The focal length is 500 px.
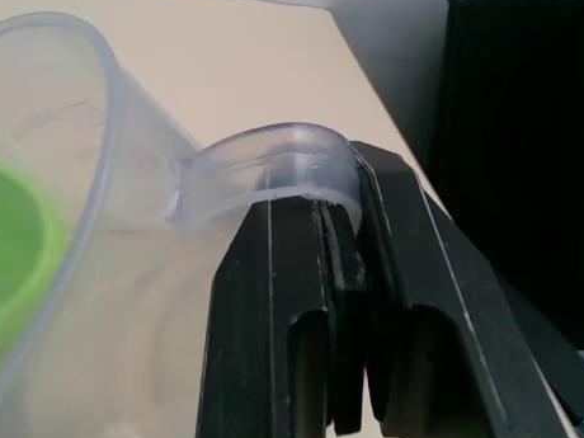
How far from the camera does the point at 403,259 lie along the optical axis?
0.204 ft

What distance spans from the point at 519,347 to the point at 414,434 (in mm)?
18

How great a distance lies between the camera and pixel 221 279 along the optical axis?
6.2 cm

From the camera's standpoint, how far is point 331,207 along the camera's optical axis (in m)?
0.07

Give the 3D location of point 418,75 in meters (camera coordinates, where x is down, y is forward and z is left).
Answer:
(-0.241, 0.825, -0.212)

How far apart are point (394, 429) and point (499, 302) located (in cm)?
2.2

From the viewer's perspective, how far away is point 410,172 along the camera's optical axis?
0.08 m

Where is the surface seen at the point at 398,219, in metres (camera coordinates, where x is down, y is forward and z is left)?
(0.000, 0.067, -0.014)

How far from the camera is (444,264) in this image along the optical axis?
63 mm

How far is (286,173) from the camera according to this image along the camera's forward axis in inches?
2.92

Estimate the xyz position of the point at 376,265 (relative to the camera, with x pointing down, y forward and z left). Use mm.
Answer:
(6, 64, -11)

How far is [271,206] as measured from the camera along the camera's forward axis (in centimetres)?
7.0

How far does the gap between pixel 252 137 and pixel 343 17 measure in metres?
0.70

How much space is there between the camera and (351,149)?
0.265 feet

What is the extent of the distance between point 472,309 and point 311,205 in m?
0.03

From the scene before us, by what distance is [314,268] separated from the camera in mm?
62
